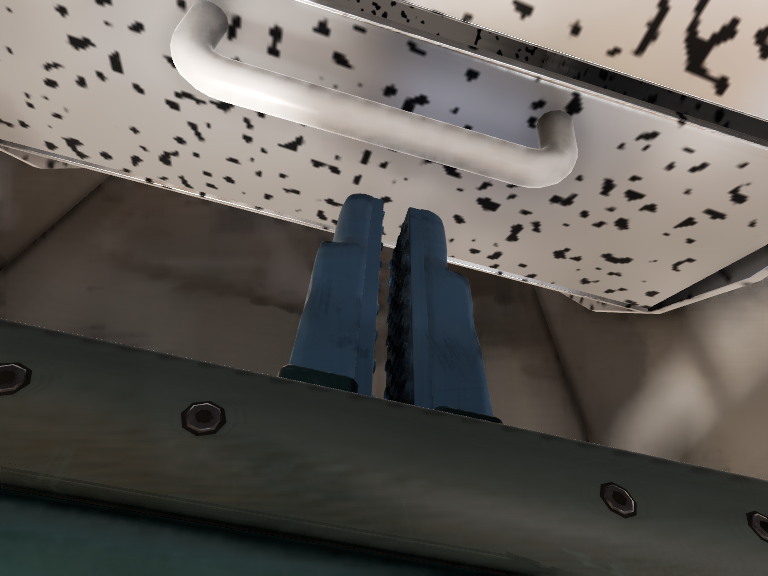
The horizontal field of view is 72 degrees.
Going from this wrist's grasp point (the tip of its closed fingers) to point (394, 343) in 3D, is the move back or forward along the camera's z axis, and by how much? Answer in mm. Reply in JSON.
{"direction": "back", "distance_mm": 34}

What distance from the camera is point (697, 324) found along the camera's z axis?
0.26 metres

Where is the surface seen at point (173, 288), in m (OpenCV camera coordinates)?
(-0.133, 0.000, 0.335)

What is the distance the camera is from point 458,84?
147 millimetres

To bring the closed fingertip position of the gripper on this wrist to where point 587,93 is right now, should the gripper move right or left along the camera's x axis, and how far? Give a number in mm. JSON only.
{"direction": "right", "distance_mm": 54}

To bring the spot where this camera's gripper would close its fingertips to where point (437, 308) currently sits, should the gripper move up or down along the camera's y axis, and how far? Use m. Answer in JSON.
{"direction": "down", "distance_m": 0.020}

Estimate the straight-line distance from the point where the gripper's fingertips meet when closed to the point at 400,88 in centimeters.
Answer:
4.2

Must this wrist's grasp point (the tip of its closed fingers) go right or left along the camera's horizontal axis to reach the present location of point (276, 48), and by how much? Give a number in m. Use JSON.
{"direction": "left", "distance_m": 0.031}

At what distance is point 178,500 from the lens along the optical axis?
5.0 centimetres

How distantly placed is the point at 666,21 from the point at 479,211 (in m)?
0.09

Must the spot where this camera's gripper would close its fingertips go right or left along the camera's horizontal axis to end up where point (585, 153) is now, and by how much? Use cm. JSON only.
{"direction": "right", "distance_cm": 6.1}

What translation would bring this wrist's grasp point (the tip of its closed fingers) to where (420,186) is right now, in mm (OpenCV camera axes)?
(12, -21, 40)

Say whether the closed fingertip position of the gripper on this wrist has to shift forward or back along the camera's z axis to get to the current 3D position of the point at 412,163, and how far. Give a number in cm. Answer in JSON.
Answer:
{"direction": "forward", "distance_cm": 2.9}

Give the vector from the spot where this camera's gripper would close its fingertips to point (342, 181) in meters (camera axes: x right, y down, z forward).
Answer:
(-0.016, -0.024, 0.045)

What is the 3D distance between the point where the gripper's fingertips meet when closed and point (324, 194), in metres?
0.06

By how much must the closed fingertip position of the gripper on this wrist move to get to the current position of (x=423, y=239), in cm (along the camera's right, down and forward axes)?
(0.9, 0.4, -2.0)

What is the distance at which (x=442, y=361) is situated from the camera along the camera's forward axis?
96mm

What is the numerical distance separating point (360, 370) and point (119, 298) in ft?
0.89

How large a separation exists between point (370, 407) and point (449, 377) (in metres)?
0.03

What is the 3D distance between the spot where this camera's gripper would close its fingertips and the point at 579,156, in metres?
0.07
